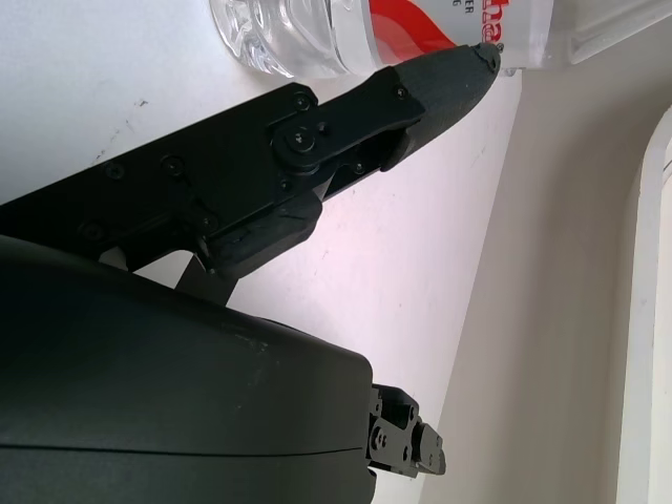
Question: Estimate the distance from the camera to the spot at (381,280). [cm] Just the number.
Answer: 34.2

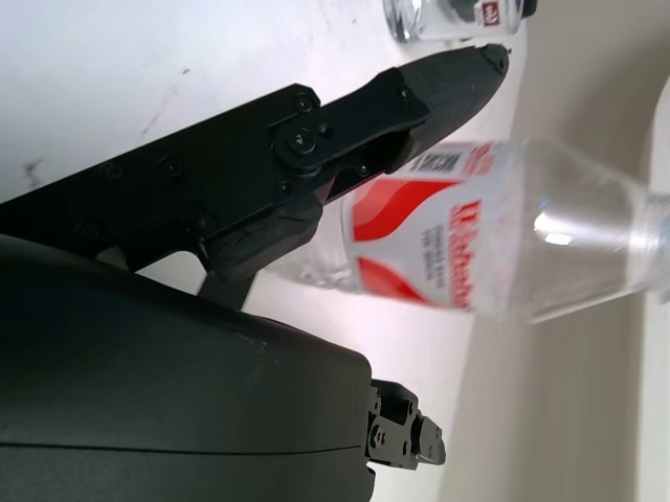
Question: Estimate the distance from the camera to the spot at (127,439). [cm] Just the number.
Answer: 5.6

